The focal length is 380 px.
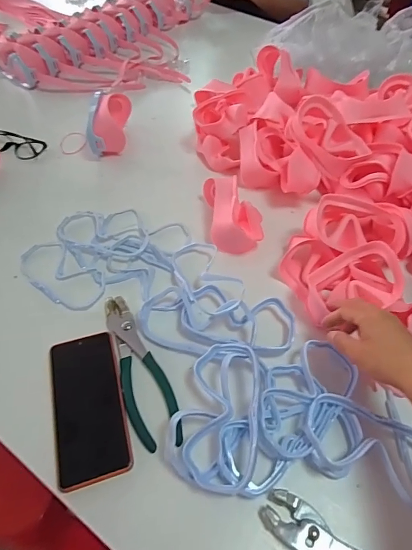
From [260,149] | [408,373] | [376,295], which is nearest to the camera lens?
[408,373]

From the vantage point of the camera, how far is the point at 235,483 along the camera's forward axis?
0.41 metres

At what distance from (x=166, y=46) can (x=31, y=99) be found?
37.5 cm

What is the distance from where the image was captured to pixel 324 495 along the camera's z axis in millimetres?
427

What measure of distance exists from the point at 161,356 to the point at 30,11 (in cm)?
115.9

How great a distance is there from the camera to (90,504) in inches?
16.06

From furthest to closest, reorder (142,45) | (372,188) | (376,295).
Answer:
(142,45), (372,188), (376,295)

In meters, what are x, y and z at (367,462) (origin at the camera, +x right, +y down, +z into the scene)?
(0.180, 0.207, 0.443)

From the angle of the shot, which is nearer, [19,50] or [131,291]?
[131,291]

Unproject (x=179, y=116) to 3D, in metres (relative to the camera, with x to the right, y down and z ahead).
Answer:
(-0.062, -0.370, 0.868)

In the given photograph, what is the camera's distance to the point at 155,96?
2.704 ft

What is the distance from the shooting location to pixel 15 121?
35.94 inches

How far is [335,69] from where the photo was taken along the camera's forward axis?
836 mm

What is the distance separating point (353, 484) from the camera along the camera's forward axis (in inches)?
17.08

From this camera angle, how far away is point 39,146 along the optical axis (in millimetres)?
727

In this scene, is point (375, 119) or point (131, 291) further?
point (375, 119)

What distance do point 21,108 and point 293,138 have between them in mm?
689

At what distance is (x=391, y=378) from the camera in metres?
0.37

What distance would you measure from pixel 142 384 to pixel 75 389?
3.10 inches

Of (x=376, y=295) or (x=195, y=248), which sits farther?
(x=195, y=248)

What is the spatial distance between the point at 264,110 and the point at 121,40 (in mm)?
533

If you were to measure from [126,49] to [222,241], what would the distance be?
699 millimetres

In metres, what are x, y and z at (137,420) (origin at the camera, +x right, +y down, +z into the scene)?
(-0.078, 0.165, 0.457)
